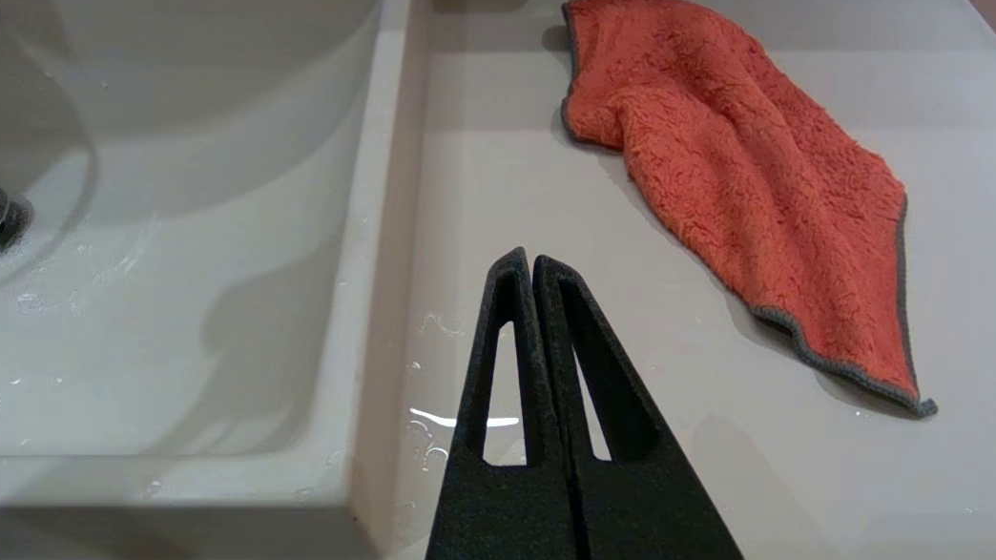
length the orange-red terry towel please
(Unit: millimetres) Answer in a sentence.
From one end to the other, the orange-red terry towel is roughly 247 mm.
